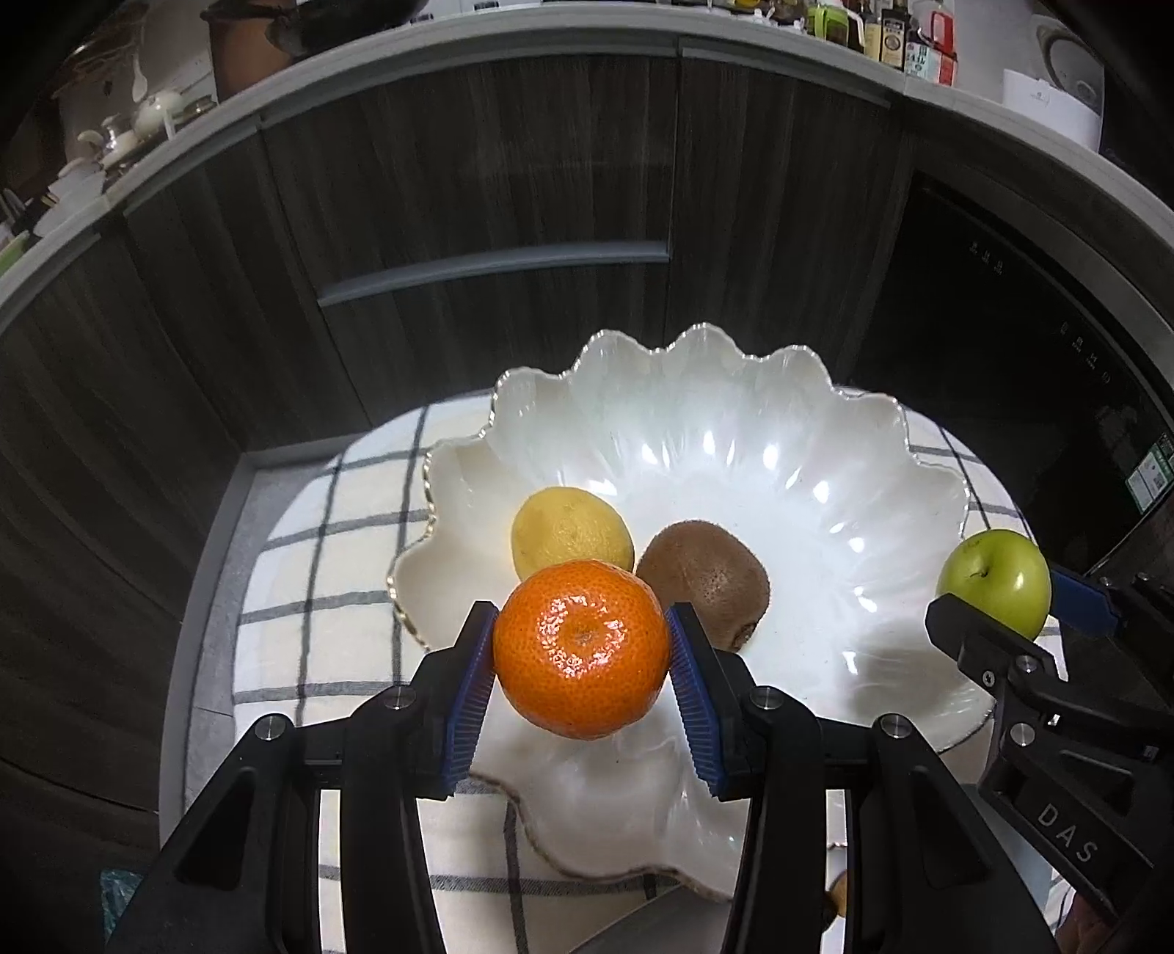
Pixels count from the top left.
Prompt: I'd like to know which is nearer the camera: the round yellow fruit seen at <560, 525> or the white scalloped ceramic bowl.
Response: The round yellow fruit.

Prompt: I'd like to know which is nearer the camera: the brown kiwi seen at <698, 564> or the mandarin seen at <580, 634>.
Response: The mandarin.

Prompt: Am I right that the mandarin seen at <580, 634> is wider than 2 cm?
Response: Yes.

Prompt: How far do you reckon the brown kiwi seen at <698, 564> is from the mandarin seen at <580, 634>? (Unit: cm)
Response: 9.8 cm.

